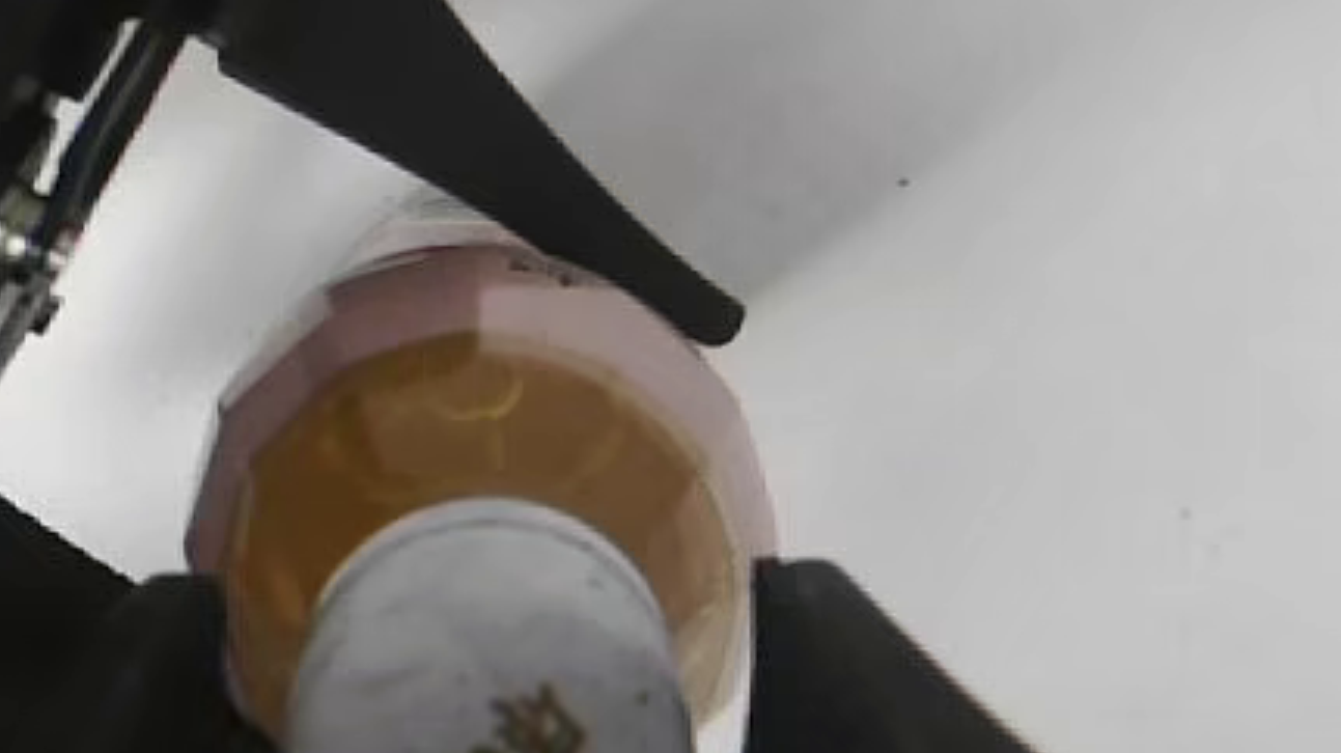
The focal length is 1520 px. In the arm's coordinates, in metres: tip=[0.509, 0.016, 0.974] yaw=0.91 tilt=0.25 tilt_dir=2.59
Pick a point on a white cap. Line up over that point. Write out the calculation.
White cap: pixel (490, 748)
Where the gripper would land: (490, 684)
Offset right in the image ≈ 0.001 m
Offset up in the image ≈ 0.006 m, ignoring height (the point only appears below the landing spot because of the viewpoint)
Image right, in the arm's axes = (cos(yaw), sin(yaw)) = (cos(0.91), sin(0.91)) = (0.614, 0.790)
Image up, in the arm's axes = (-sin(yaw), cos(yaw)) = (-0.790, 0.614)
Move = offset right · image right + offset up · image up = 0.001 · (0.614, 0.790) + 0.006 · (-0.790, 0.614) = (-0.004, 0.004) m
New position = tip + move = (0.509, 0.016) + (-0.004, 0.004) = (0.505, 0.020) m
Distance to move = √((-0.004)² + 0.004²) = 0.006 m
Lined up before the move (within 0.02 m)? 0.006 < 0.02, so yes
